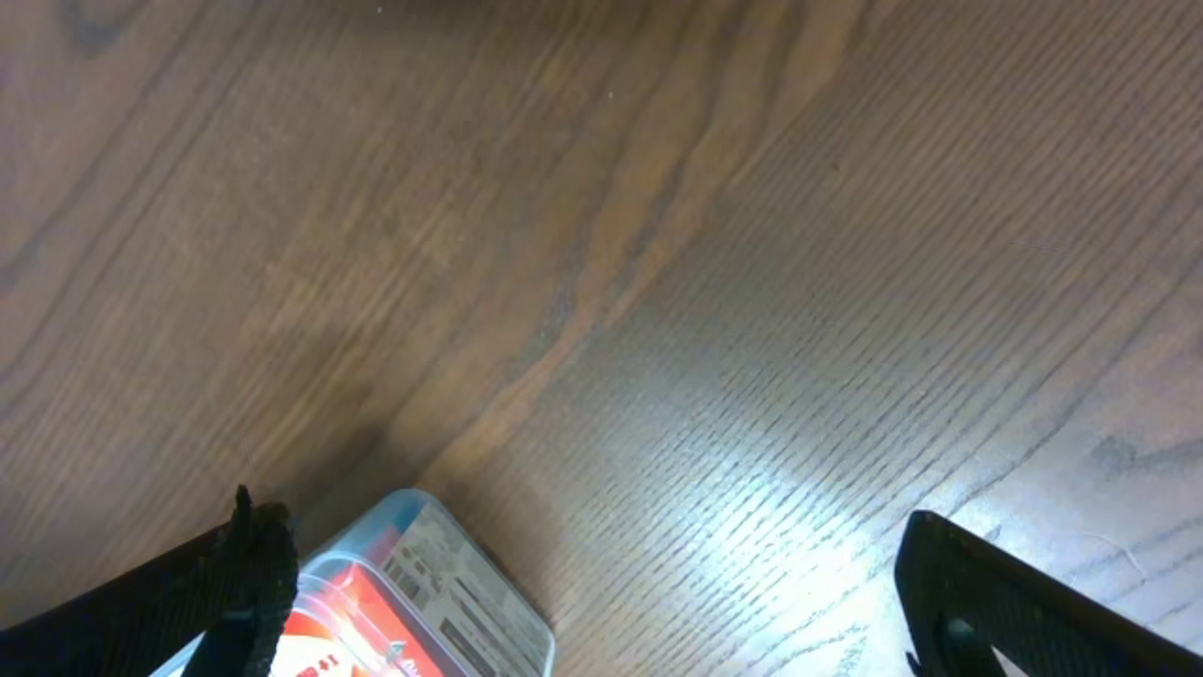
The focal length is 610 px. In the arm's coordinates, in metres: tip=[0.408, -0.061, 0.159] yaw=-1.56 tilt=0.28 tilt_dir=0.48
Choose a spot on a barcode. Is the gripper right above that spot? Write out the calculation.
Barcode: pixel (406, 583)
Where the gripper would land: (648, 347)
Gap right in the image ≈ -0.087 m
Gap up in the image ≈ -0.083 m
Image right, in the arm's axes = (cos(yaw), sin(yaw)) = (cos(-1.56), sin(-1.56)) = (0.011, -1.000)
Image up, in the arm's axes = (-sin(yaw), cos(yaw)) = (1.000, 0.011)
Move = gap right · image right + gap up · image up = -0.087 · (0.011, -1.000) + (-0.083) · (1.000, 0.011) = (-0.084, 0.086) m
New position = tip + move = (0.408, -0.061) + (-0.084, 0.086) = (0.324, 0.025) m
Distance to move = √((-0.084)² + 0.086²) = 0.120 m
Lined up (within 0.02 m)? 0.120 ≥ 0.02, so no
